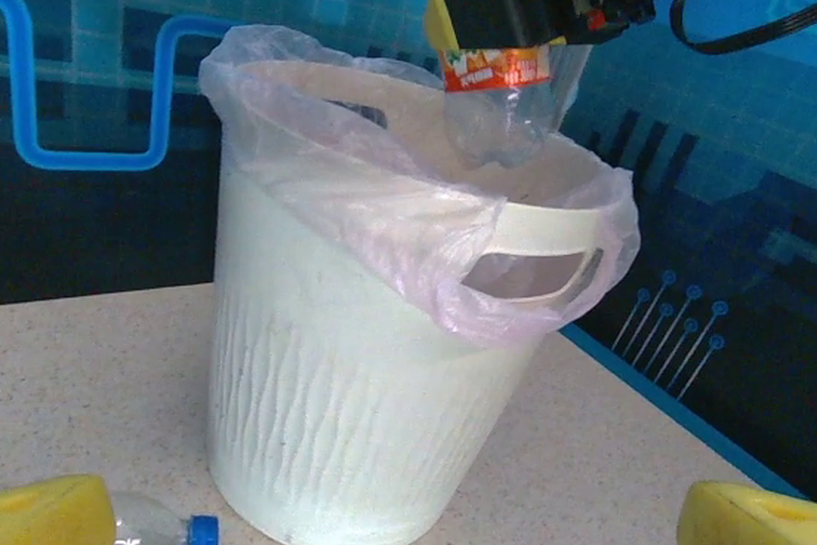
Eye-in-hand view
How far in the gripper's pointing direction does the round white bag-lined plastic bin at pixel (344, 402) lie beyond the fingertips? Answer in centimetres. 19.9
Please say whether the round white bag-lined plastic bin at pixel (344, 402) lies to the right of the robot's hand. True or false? False.
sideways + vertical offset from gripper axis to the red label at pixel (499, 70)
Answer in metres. right by 0.052 and up by 0.042
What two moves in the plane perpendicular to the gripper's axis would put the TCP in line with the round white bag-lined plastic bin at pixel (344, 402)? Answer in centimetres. left by 2.9 and down by 13.1
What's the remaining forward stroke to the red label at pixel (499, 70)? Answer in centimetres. 25.0
